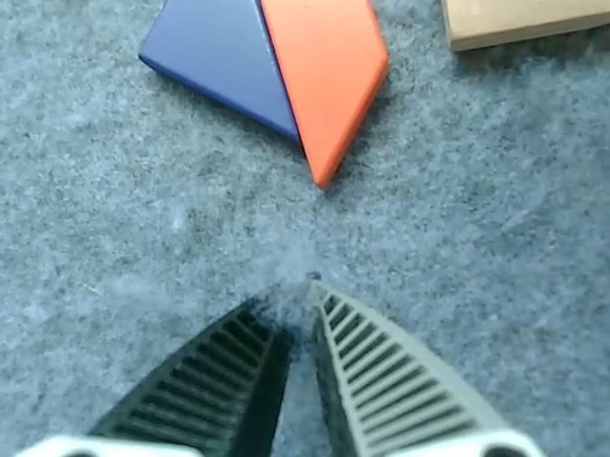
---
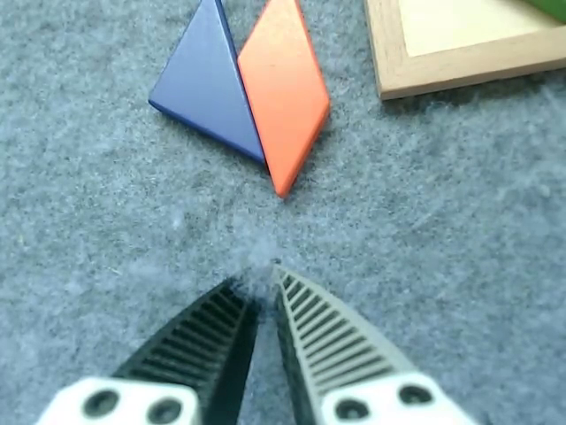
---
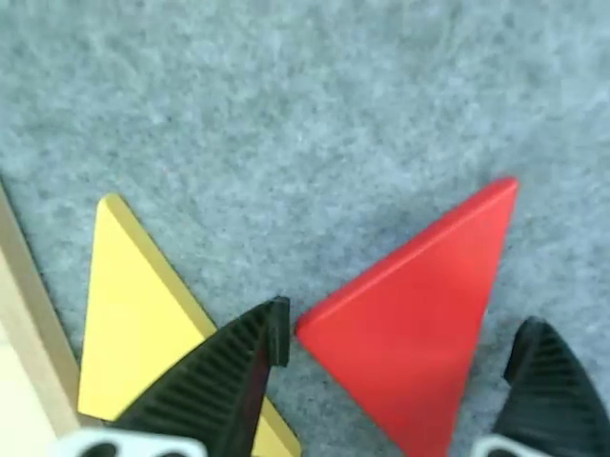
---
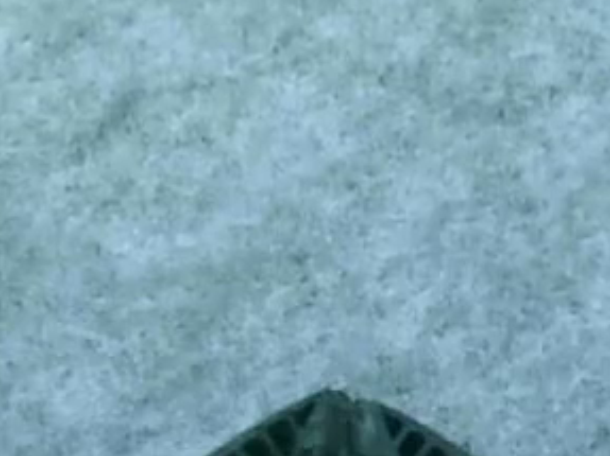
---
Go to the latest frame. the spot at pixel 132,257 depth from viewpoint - 17 cm
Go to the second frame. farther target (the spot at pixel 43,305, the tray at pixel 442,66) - the spot at pixel 43,305
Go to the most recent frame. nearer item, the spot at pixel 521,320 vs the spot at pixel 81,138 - the spot at pixel 521,320
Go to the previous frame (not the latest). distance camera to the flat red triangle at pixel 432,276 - 11 cm
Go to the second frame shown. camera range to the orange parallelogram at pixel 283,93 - 13 cm
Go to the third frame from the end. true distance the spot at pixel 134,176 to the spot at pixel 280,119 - 6 cm
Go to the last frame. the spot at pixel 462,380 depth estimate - 14 cm
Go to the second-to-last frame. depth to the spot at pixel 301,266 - 12 cm
